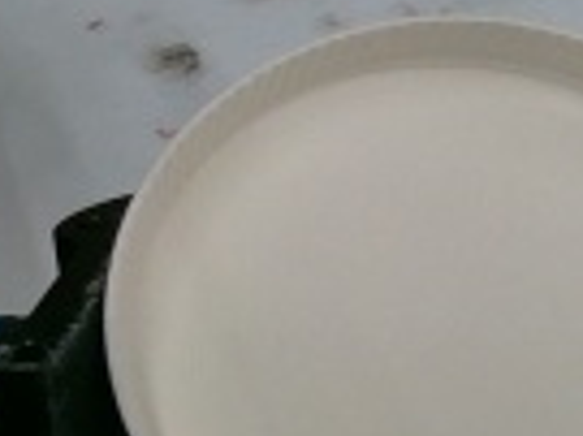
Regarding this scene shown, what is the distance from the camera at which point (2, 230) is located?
0.345 metres

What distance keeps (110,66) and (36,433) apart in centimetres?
35.9

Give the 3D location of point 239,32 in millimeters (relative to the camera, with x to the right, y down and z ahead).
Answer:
(-22, -84, 442)

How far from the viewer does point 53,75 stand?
0.421 metres

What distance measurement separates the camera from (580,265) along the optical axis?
8.5cm

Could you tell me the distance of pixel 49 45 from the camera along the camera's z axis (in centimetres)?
43.9

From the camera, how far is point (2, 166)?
1.226 ft

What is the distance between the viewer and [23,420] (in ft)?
0.258

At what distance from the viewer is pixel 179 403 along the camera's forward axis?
0.084m

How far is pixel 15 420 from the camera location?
79mm

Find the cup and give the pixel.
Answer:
[468,377]

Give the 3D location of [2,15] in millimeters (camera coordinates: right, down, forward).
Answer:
(-134, -93, 461)
